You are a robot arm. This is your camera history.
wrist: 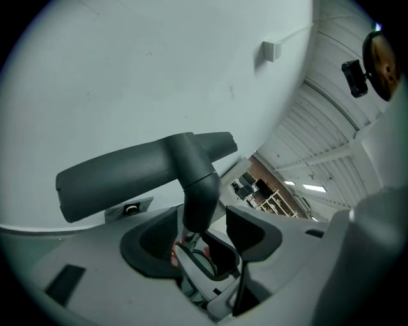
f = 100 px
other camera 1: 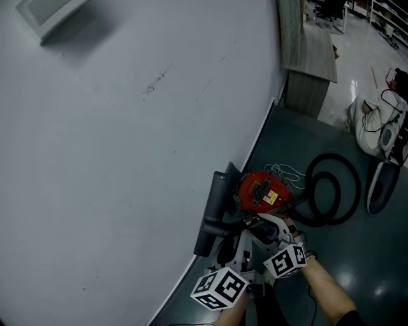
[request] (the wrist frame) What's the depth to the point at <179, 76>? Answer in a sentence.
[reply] The camera is separated from the point at <179, 76> by 0.172 m.
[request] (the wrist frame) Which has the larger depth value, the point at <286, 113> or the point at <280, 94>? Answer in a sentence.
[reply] As for the point at <286, 113> and the point at <280, 94>, the farther away is the point at <286, 113>.
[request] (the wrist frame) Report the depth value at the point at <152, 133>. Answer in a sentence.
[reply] The distance between the lens and the point at <152, 133> is 0.247 m.
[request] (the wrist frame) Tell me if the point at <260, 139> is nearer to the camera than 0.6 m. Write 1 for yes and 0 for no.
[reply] 0
